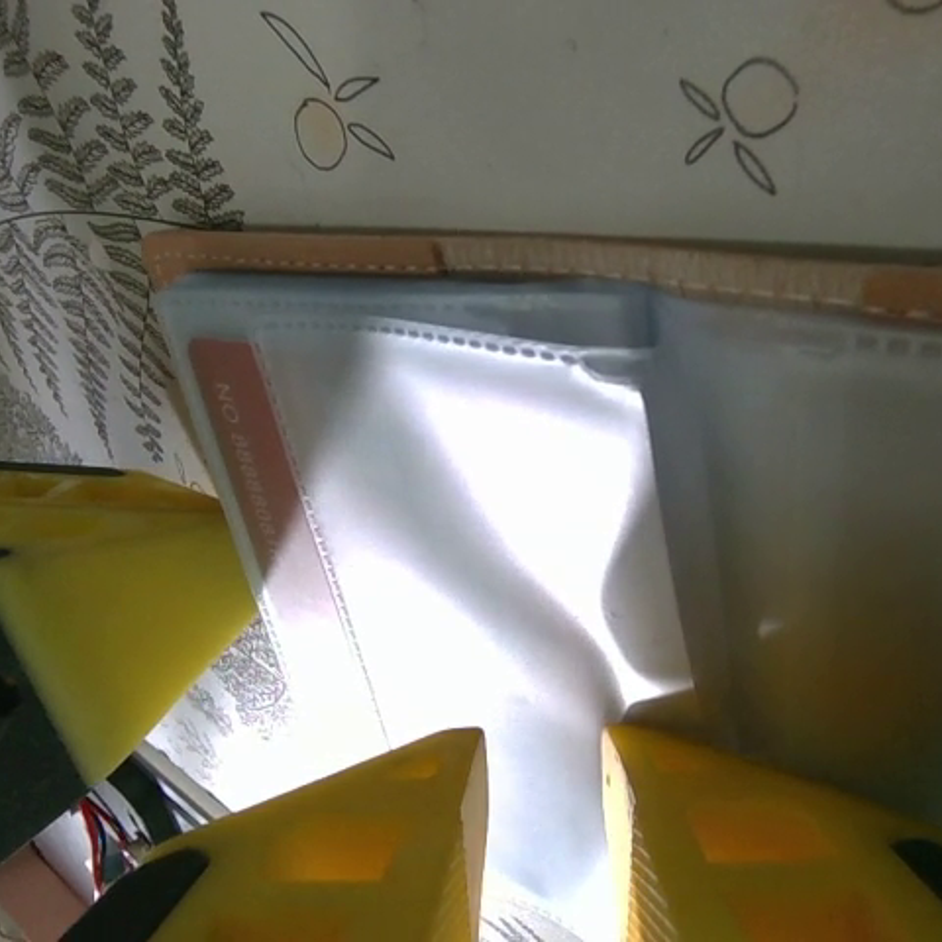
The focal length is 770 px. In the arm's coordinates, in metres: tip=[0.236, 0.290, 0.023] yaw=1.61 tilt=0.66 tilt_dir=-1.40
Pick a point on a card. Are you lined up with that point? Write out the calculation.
Card: at (244, 462)
Spot straight below the gripper: (591, 715)
Offset right in the picture ≈ -0.055 m
Offset up in the picture ≈ 0.024 m
Picture right, in the arm's axes = (cos(yaw), sin(yaw)) = (cos(1.61), sin(1.61)) = (-0.039, 0.999)
Picture up, in the arm's axes = (-sin(yaw), cos(yaw)) = (-0.999, -0.039)
Move = offset right * picture right + offset up * picture up = -0.055 * (-0.039, 0.999) + 0.024 * (-0.999, -0.039) = (-0.022, -0.056) m
New position = tip + move = (0.236, 0.290) + (-0.022, -0.056) = (0.214, 0.234) m
Length of the move = sqrt((-0.022)^2 + (-0.056)^2) = 0.060 m
Lined up (within 0.02 m)? 0.060 >= 0.02, so no
